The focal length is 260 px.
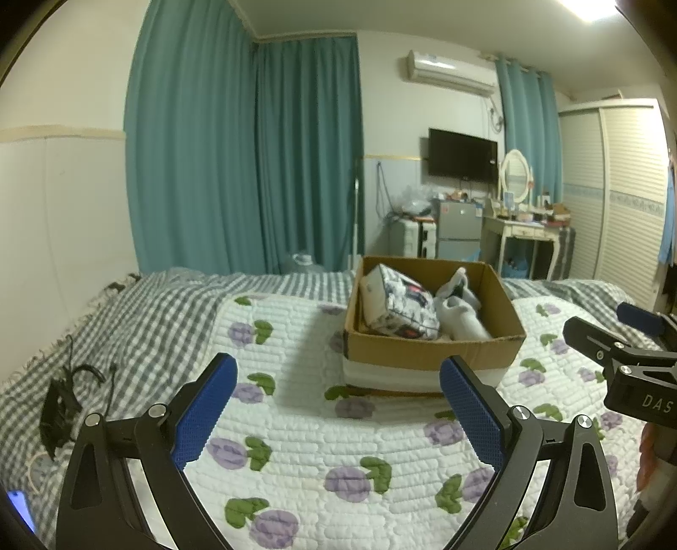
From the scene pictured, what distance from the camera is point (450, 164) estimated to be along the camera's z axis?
1946mm

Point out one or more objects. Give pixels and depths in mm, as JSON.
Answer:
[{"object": "bed", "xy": [295, 427], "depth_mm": 269}]

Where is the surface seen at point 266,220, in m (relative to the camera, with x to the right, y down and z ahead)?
(-0.602, -0.559, 2.159)

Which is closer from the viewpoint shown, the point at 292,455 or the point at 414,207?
the point at 292,455

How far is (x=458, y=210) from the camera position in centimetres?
179.0

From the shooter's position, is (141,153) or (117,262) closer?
(117,262)

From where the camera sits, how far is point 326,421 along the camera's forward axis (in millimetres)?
281

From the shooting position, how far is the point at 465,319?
1.083 feet

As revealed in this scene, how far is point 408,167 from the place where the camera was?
6.630 ft

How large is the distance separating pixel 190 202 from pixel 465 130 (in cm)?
227.5

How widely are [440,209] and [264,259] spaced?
1.536 m

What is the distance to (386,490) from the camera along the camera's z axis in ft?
0.653

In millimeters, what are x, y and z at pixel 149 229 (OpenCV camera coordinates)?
(-704, -211, 790)

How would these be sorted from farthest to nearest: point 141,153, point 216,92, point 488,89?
point 488,89
point 216,92
point 141,153

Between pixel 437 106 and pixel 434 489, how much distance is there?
2.550 meters

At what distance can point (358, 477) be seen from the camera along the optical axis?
21.4cm

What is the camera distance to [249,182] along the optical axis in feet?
6.109

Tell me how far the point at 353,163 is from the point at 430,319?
207.3 cm
